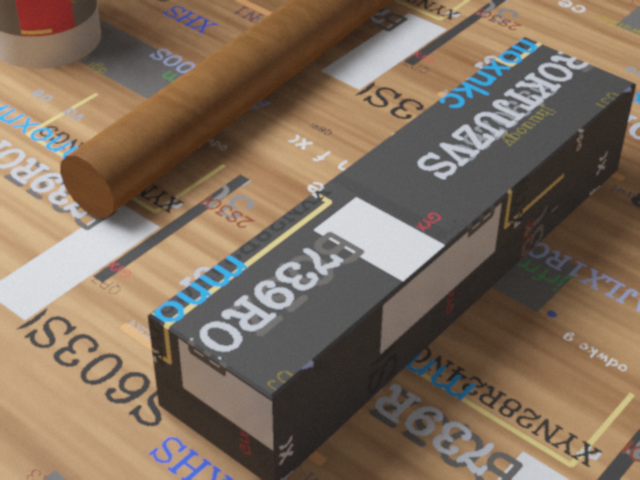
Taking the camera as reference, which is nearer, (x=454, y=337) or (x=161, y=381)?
(x=161, y=381)

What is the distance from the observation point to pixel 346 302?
0.328m

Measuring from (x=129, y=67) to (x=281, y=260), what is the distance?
17.3 centimetres

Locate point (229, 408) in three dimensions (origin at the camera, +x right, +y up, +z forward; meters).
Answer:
(-0.024, -0.045, 0.321)

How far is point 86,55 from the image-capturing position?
48.8cm

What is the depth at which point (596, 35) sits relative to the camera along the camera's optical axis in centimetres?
50.2

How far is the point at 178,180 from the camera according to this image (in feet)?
1.406

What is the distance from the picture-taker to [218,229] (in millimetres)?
409

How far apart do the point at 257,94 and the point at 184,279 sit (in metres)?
0.090

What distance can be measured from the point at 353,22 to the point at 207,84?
0.273ft

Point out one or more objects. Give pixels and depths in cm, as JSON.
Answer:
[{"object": "box", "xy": [384, 257], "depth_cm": 34.2}]

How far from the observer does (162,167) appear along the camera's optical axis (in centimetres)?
41.5

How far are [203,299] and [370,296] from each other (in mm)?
46

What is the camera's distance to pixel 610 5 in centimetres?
52.1

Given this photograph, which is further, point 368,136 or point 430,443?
point 368,136

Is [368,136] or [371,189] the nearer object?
[371,189]

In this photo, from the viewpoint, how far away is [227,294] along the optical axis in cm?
33.0

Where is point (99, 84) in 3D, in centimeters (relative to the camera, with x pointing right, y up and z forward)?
(-8.7, 6.1, 47.3)
